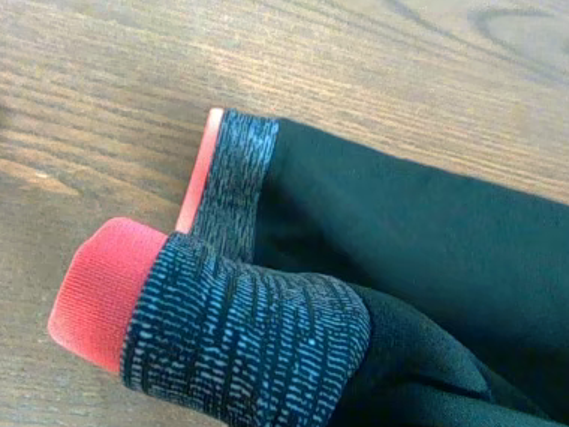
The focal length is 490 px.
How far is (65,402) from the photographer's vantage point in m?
0.242

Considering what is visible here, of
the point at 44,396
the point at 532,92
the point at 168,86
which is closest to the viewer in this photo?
the point at 44,396

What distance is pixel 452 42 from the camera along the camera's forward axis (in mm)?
435

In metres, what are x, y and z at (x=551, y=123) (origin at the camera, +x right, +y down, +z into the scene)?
(0.231, -0.078, 0.425)

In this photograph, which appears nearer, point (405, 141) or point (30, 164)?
point (30, 164)

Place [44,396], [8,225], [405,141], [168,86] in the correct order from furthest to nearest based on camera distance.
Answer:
[405,141] > [168,86] > [8,225] > [44,396]

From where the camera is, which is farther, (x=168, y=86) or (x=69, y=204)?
(x=168, y=86)

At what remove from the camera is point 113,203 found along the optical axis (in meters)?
0.293

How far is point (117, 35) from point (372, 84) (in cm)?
19.4

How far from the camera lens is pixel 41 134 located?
0.301 metres

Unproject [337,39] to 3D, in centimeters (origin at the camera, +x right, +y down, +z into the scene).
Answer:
(4.3, -14.0, 40.1)

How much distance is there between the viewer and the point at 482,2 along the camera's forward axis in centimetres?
47.0

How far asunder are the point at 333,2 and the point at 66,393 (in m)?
0.356

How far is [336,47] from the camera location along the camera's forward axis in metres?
0.397

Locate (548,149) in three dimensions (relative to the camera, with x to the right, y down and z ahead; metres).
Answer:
(0.221, -0.054, 0.410)

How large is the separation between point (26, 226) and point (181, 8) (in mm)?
202

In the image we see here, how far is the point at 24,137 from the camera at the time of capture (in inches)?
11.70

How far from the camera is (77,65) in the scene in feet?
1.078

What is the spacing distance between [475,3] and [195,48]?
0.913 feet

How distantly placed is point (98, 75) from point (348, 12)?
21.4 cm

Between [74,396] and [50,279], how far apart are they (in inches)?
2.56

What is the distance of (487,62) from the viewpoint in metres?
0.436

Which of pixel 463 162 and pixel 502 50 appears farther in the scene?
pixel 502 50
